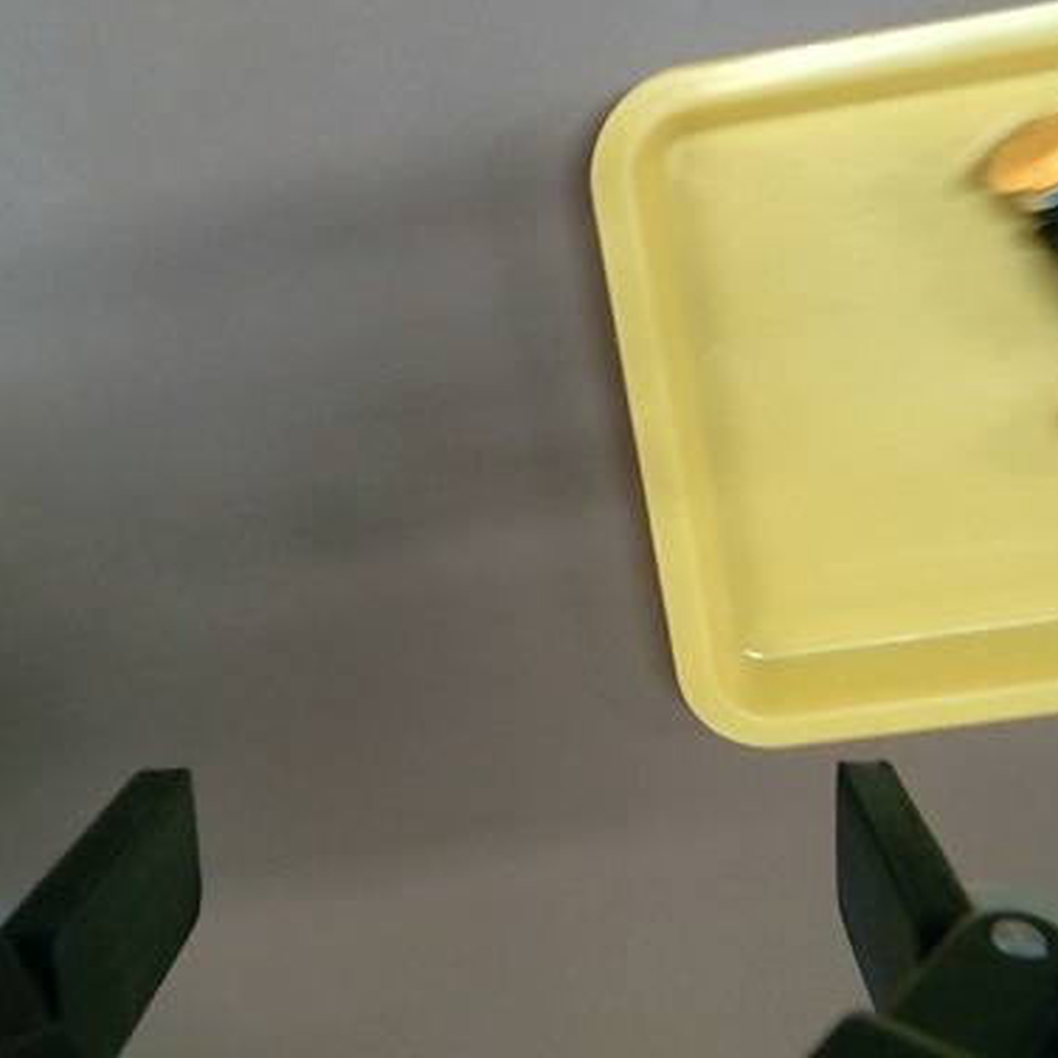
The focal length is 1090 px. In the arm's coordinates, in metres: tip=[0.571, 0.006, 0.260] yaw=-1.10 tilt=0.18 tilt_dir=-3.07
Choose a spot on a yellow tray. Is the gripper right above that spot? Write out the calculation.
Yellow tray: pixel (899, 538)
Going straight down, the gripper lands at: (601, 352)
Offset right in the image ≈ 0.117 m
Offset up in the image ≈ -0.076 m
Image right, in the arm's axes = (cos(yaw), sin(yaw)) = (cos(-1.10), sin(-1.10)) = (0.454, -0.891)
Image up, in the arm's axes = (-sin(yaw), cos(yaw)) = (0.891, 0.454)
Move = offset right * image right + offset up * image up = 0.117 * (0.454, -0.891) + (-0.076) * (0.891, 0.454) = (-0.015, -0.139) m
Target = tip + move = (0.571, 0.006) + (-0.015, -0.139) = (0.556, -0.133) m
Distance to move = sqrt((-0.015)^2 + (-0.139)^2) = 0.140 m
Lined up (within 0.02 m)? 0.140 >= 0.02, so no
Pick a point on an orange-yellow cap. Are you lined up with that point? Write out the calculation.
Orange-yellow cap: pixel (1048, 150)
Going straight down, the gripper lands at: (601, 352)
Offset right in the image ≈ 0.148 m
Offset up in the image ≈ 0.076 m
Image right, in the arm's axes = (cos(yaw), sin(yaw)) = (cos(-1.10), sin(-1.10)) = (0.454, -0.891)
Image up, in the arm's axes = (-sin(yaw), cos(yaw)) = (0.891, 0.454)
Move = offset right * image right + offset up * image up = 0.148 * (0.454, -0.891) + 0.076 * (0.891, 0.454) = (0.135, -0.097) m
Target = tip + move = (0.571, 0.006) + (0.135, -0.097) = (0.706, -0.091) m
Distance to move = sqrt(0.135^2 + (-0.097)^2) = 0.166 m
Lined up (within 0.02 m)? 0.166 >= 0.02, so no
